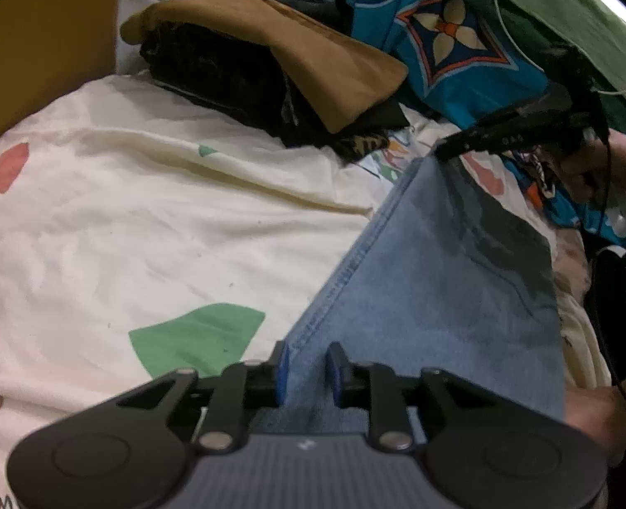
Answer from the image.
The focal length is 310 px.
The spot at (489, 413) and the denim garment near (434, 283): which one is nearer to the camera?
spot at (489, 413)
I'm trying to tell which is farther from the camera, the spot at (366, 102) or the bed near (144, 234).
spot at (366, 102)
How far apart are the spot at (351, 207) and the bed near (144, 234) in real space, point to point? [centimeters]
15.2
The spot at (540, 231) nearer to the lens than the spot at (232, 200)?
no
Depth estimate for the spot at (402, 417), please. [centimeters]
6.4
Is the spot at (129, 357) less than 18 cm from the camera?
yes
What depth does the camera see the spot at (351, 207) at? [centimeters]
23.5
